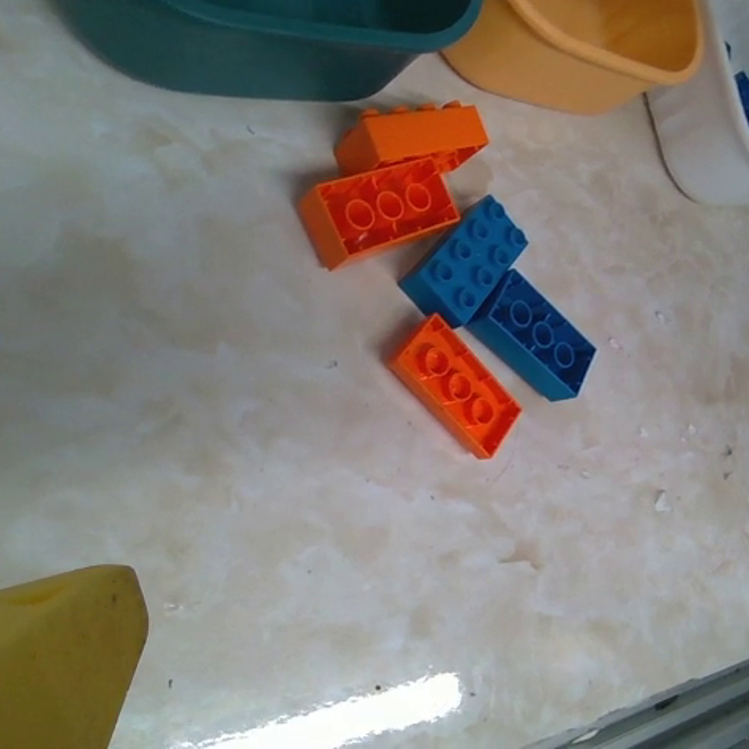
real length of the small studded orange-red plastic brick located at [433, 362]	0.064 meters
Euclidean the orange plastic tub located at [580, 52]–the small studded orange-red plastic brick located at [433, 362]	0.160 meters
